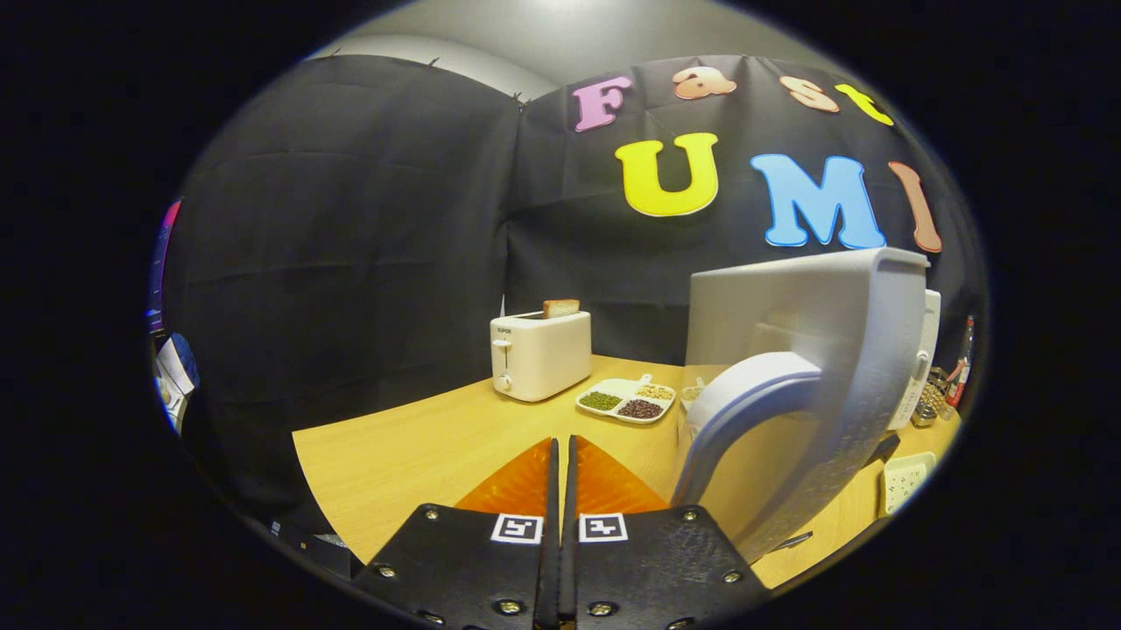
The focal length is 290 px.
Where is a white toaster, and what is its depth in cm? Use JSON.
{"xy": [539, 346], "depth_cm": 48.1}
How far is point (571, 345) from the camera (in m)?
0.545
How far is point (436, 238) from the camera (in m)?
0.779
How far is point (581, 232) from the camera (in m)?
0.825
